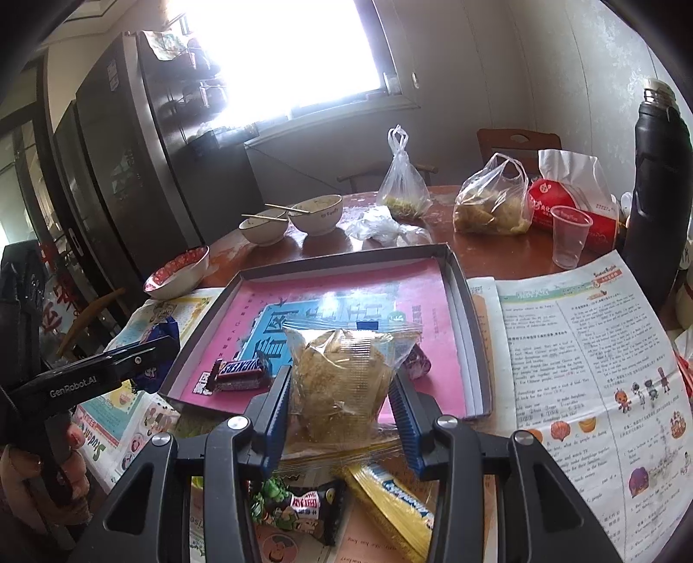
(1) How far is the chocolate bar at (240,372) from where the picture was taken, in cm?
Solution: 23.3 centimeters.
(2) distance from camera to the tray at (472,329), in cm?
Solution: 21.2 centimeters.
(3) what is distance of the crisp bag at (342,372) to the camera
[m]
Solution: 0.096 meters.
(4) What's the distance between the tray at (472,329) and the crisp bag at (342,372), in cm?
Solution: 16.2 centimeters.
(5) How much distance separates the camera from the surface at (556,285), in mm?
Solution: 250 millimeters.
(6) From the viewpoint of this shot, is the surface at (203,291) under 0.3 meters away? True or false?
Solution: False.
